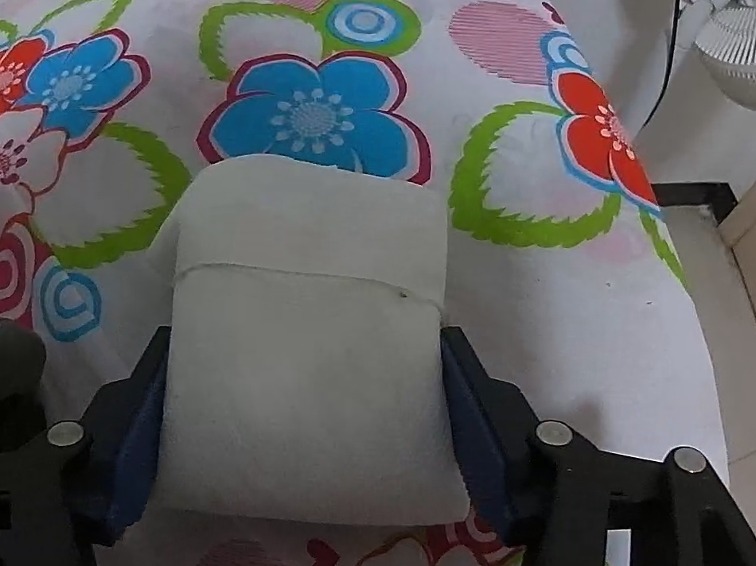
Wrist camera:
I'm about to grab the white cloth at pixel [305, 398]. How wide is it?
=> about 0.057 metres
